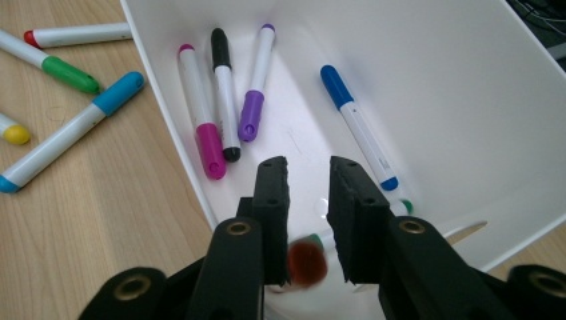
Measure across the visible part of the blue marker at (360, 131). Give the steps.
True size: about 13.2 cm
Endpoints: (324, 67), (393, 188)
Size in pixels = sqrt((393 - 324)^2 + (188 - 67)^2) = 139 px
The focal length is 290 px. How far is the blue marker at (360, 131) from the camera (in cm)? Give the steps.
Distance from the camera = focal length * true size / size in pixels = 290 * 13.2 / 139 = 27.5 cm
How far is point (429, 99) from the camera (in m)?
0.216
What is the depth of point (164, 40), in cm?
25.0
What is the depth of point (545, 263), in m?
0.270
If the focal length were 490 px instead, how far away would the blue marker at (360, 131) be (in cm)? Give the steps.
Distance from the camera = focal length * true size / size in pixels = 490 * 13.2 / 139 = 46.5 cm
